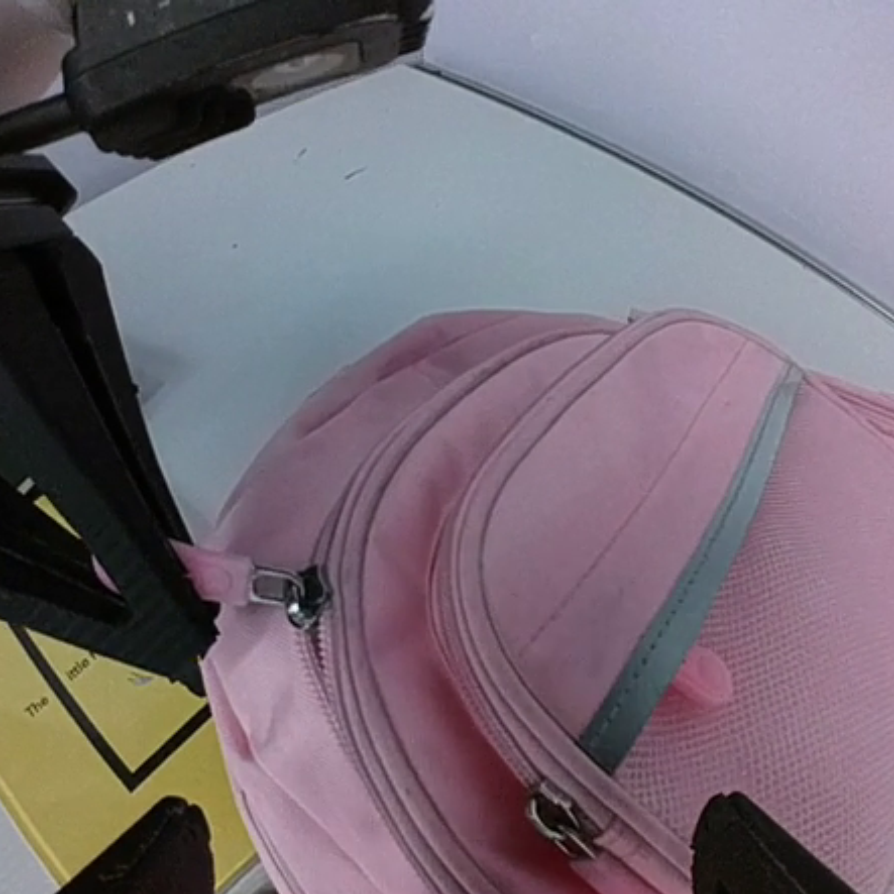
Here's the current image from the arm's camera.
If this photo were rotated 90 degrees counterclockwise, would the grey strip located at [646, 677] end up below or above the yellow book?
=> above
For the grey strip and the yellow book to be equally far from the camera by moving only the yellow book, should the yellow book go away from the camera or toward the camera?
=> toward the camera
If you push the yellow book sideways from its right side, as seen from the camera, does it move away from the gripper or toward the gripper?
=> away from the gripper
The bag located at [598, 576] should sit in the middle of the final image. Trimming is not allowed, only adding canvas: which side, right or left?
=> right
